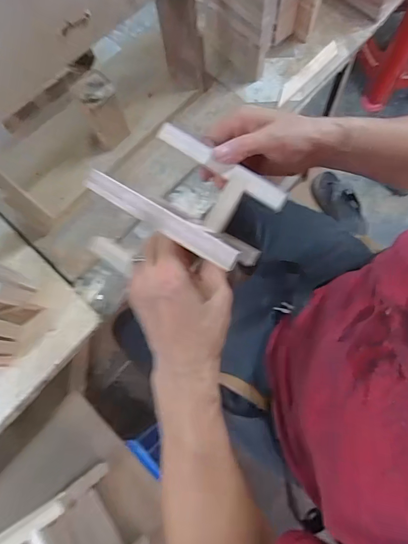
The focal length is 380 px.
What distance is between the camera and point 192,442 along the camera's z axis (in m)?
0.327

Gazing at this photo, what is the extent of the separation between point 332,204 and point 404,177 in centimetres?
81.1

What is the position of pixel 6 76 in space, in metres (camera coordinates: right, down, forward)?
(-0.215, -0.214, 0.401)

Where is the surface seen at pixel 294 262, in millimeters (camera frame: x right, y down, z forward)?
(160, -20, 665)

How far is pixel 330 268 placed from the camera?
2.073 ft

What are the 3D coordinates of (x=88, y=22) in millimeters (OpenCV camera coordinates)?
(-134, -288, 415)

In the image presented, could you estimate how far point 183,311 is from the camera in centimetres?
32.0

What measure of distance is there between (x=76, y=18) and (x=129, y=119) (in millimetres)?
258

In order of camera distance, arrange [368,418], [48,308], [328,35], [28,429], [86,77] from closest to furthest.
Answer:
[368,418], [86,77], [48,308], [328,35], [28,429]

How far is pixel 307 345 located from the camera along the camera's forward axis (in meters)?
0.404

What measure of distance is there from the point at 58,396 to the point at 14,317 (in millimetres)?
597

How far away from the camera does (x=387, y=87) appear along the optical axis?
1266 millimetres

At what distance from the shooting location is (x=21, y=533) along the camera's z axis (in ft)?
1.854

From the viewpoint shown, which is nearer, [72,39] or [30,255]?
[72,39]

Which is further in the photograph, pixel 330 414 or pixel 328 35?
pixel 328 35

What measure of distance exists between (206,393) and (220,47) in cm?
64.7

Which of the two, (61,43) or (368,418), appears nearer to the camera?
(368,418)

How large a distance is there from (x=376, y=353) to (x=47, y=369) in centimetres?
49.0

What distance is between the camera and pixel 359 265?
0.632m

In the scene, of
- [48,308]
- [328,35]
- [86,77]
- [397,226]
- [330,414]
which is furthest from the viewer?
[397,226]

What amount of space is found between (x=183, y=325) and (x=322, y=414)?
0.132 m

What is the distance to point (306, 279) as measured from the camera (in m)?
0.642

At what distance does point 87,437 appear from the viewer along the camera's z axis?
756 millimetres
